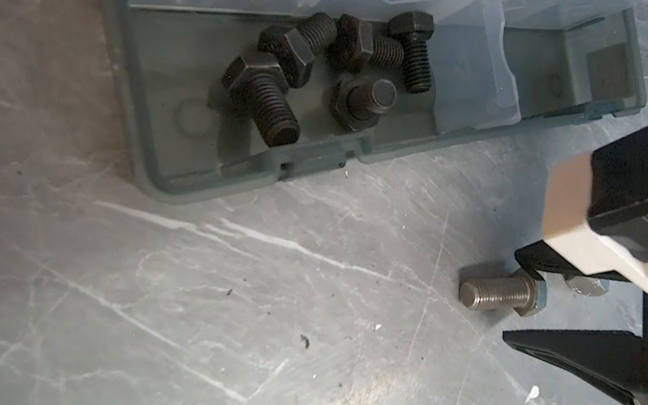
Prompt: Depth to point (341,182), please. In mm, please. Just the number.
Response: 216

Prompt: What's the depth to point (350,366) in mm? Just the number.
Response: 215

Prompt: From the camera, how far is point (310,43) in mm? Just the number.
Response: 191

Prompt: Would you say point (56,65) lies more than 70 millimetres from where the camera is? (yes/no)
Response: yes

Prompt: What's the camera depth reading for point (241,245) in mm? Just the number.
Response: 195

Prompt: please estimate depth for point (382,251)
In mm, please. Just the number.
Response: 225

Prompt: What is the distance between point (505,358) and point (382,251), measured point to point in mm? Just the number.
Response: 108

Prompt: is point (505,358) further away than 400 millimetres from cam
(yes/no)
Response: no

